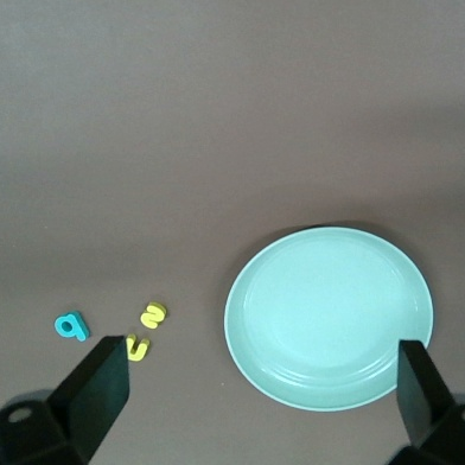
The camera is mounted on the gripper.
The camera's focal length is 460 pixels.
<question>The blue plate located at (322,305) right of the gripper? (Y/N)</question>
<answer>Y</answer>
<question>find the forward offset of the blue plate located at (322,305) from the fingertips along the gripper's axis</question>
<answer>Around 0.278 m to go.</answer>
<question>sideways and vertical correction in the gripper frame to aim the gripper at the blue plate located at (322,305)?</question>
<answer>Shift 0.038 m to the right and 0.094 m down.</answer>
